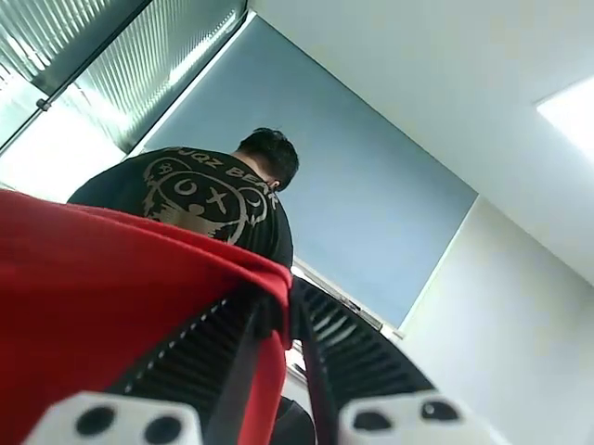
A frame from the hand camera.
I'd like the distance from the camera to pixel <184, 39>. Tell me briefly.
Relative to the camera, pixel <184, 39> sits at a depth of 148.1 cm.
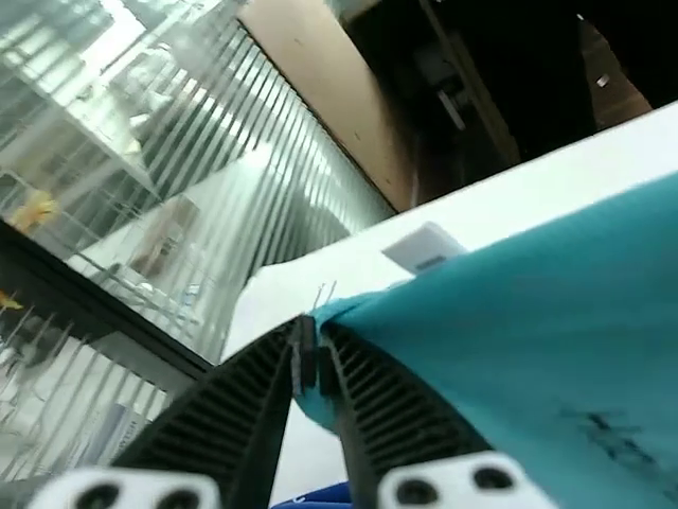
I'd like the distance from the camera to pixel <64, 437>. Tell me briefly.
Relative to the camera, pixel <64, 437> sits at a depth of 67.1 cm.
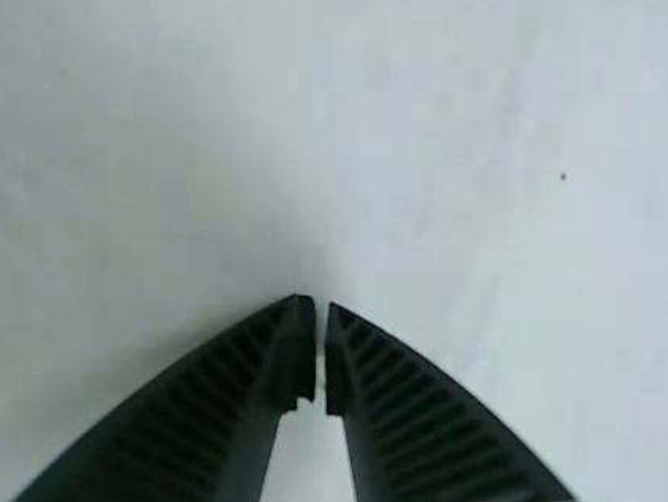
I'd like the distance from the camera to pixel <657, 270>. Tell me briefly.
Relative to the camera, pixel <657, 270> sits at a depth of 13.2 cm.
